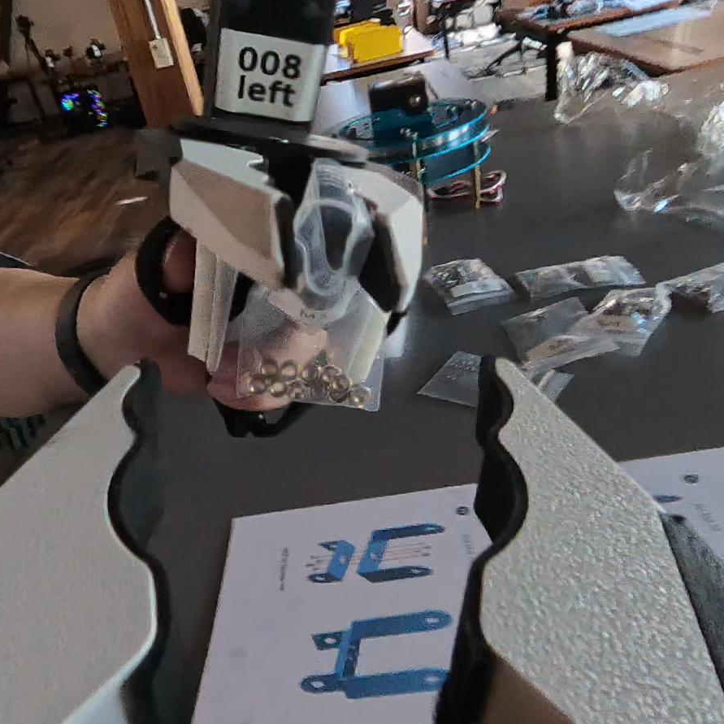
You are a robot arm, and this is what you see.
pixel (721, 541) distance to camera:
9 inches
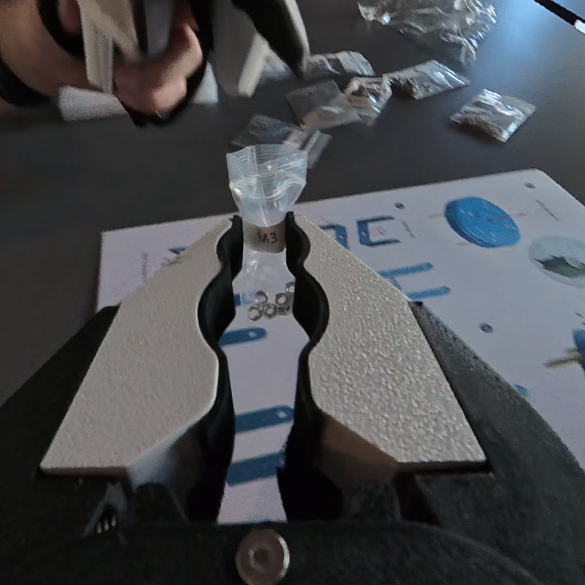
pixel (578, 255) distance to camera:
10 inches
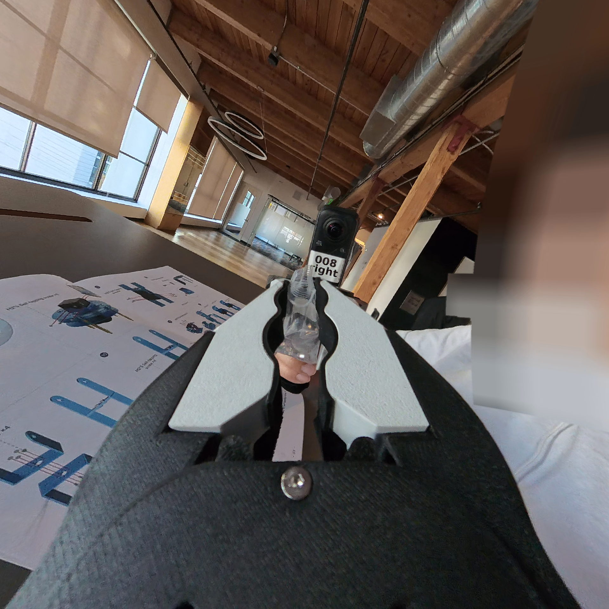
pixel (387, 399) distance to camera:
3 inches
